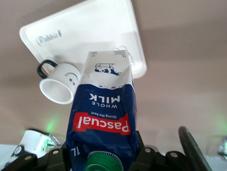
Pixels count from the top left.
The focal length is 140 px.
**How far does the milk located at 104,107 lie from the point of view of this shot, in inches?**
5.8

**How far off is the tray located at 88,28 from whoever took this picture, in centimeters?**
33.4

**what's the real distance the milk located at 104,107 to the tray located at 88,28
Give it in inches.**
9.9

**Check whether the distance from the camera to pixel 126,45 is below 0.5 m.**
Yes.

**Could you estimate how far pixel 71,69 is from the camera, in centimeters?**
40.0

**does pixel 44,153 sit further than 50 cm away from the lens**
Yes.

